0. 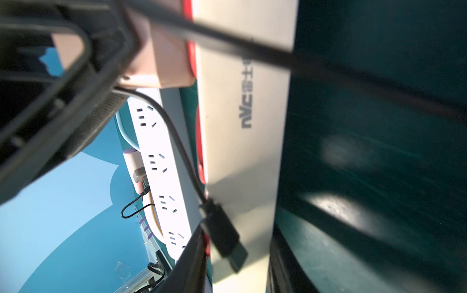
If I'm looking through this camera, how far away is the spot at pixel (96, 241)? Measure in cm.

approximately 58.9 cm

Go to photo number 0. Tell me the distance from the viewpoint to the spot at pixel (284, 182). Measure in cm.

approximately 9.4 cm

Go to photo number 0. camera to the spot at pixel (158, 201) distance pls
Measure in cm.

approximately 17.2 cm

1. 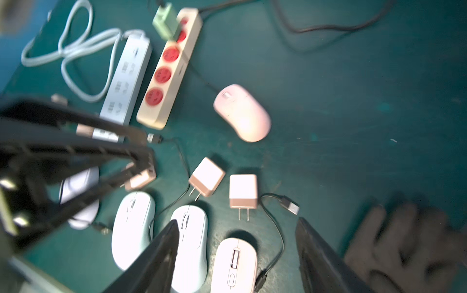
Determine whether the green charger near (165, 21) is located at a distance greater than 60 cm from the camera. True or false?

false

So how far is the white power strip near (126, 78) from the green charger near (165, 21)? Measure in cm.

approximately 13.2 cm

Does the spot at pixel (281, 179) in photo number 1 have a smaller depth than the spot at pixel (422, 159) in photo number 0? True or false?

false

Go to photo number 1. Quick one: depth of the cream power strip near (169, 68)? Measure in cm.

approximately 32.5 cm

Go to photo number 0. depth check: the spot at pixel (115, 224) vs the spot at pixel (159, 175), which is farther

the spot at pixel (115, 224)

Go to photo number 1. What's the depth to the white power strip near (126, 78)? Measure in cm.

approximately 33.7 cm

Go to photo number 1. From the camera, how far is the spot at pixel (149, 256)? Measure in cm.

approximately 6.6 cm

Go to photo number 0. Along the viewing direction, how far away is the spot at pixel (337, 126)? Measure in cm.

approximately 6.8 cm

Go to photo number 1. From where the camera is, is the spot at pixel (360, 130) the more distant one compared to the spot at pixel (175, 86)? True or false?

false

